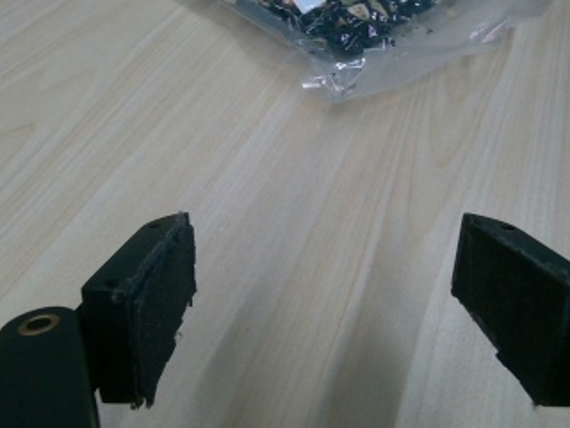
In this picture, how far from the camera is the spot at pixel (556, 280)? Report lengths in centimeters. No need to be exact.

Around 7 centimeters

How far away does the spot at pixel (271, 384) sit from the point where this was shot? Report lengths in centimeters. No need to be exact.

Around 12 centimeters

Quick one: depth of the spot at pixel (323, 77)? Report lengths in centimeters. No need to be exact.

Around 19 centimeters

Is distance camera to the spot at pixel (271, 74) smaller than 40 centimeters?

Yep

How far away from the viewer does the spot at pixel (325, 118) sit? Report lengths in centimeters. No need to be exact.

Around 18 centimeters

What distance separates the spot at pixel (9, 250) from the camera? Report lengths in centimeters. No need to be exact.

Around 14 centimeters

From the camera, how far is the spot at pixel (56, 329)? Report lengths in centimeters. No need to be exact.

Around 6 centimeters

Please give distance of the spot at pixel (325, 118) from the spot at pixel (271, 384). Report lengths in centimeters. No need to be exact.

Around 11 centimeters

